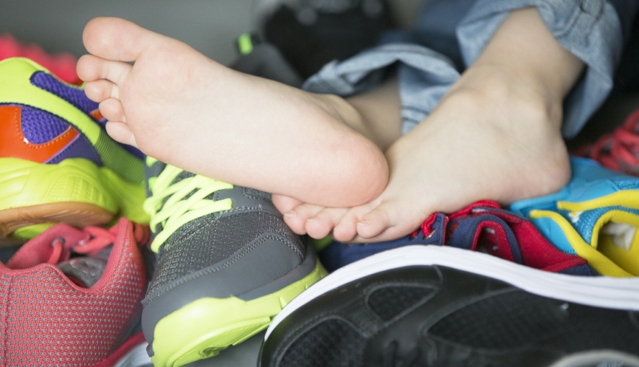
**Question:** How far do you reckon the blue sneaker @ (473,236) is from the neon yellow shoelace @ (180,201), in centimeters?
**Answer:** Around 19.4 cm.

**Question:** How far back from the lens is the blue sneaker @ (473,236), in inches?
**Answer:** Around 14.8 in.

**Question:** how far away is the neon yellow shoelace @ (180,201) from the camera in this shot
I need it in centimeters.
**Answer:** Around 41.9 cm.

